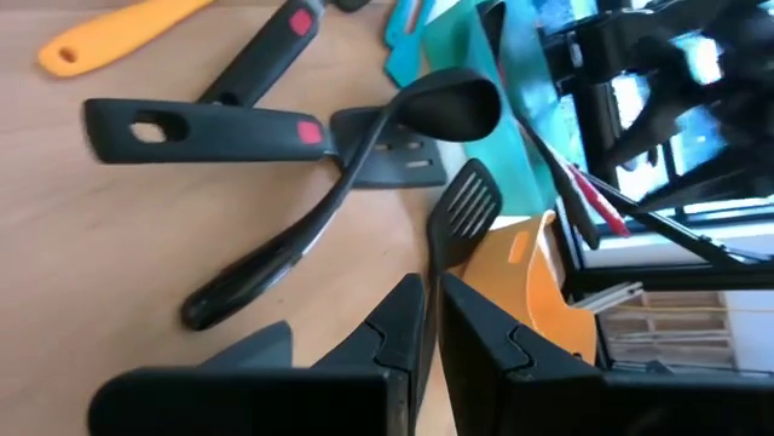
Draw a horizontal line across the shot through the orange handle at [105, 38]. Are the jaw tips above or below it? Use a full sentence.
In the shot, the jaw tips are below the orange handle at [105, 38].
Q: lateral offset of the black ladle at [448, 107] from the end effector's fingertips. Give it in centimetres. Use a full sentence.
With respect to the gripper tips, the lateral displacement of the black ladle at [448, 107] is 4.0 centimetres right.
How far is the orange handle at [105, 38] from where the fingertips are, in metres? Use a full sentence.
The orange handle at [105, 38] sits 0.192 metres from the gripper's fingertips.
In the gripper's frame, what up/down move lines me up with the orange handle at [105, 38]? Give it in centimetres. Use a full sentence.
In the end effector's frame, the vertical correction needed to align with the orange handle at [105, 38] is 7.4 centimetres up.
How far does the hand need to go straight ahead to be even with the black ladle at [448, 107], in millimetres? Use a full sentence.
Along the gripper's pointing direction, the black ladle at [448, 107] lies ahead of the fingertips by 267 millimetres.
